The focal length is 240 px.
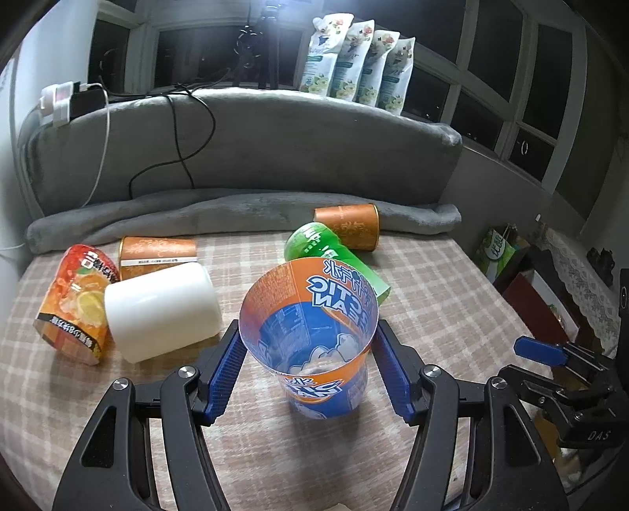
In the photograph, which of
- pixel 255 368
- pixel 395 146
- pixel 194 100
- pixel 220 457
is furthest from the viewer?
pixel 395 146

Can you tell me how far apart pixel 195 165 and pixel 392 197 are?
0.338m

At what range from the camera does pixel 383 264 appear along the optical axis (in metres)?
0.333

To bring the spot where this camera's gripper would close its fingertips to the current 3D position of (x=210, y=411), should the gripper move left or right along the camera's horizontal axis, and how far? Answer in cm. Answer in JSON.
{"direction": "left", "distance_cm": 3.2}

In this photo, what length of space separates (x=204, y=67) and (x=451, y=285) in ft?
3.731

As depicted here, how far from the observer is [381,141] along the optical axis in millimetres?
342

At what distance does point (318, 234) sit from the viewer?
0.253m

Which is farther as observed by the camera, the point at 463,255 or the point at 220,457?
the point at 463,255

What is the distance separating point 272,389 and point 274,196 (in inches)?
9.76

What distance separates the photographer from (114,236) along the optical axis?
0.262 meters

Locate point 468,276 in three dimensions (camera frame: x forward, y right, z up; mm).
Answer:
(347, 270, -25)

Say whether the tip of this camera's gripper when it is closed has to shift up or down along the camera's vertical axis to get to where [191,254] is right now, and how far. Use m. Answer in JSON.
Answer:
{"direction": "up", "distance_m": 0.041}

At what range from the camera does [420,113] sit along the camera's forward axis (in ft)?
3.441

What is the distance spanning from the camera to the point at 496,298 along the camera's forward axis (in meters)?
0.310

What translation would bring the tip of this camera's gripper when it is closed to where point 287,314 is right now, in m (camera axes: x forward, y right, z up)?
(0.007, -0.013, 0.004)

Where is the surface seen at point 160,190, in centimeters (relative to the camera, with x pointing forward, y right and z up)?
(29.8, -22.0, 10.5)

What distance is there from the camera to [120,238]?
0.267m

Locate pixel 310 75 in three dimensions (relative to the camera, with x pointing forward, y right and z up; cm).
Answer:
(39.2, 0.1, 38.5)

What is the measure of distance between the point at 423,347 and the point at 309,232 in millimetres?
179

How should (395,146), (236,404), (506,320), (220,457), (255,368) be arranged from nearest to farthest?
(220,457) → (236,404) → (255,368) → (506,320) → (395,146)

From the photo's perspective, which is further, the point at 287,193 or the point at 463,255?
the point at 463,255

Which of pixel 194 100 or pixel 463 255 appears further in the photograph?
pixel 463 255

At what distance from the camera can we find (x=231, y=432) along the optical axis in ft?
0.477

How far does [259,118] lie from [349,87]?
10.69 inches

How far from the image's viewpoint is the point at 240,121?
0.889 ft

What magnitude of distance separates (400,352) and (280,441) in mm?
132

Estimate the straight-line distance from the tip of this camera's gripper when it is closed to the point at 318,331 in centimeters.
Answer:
1.8
